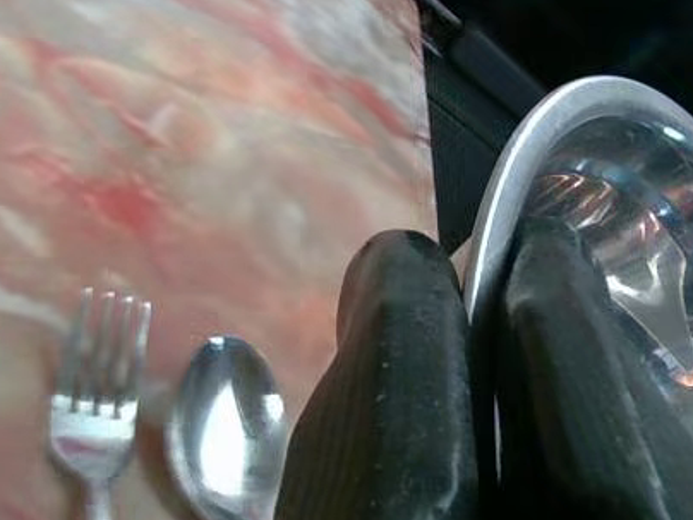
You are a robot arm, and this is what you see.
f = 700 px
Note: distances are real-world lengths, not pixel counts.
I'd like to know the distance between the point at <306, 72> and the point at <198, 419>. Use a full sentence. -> The distance separating the point at <306, 72> and the point at <198, 419> is roughly 0.307 metres.
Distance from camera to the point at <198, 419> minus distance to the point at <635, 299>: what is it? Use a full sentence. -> How much farther the point at <198, 419> is than the point at <635, 299> from the camera: 0.051 metres.
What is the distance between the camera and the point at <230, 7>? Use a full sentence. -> The point at <230, 7> lies at roughly 0.457 metres from the camera.
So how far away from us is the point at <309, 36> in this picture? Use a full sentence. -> In camera coordinates, the point at <309, 36> has a depth of 0.520 metres.
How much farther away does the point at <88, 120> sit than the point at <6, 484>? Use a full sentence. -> Taking the point at <6, 484> as the reference, the point at <88, 120> is farther away by 0.110 metres.
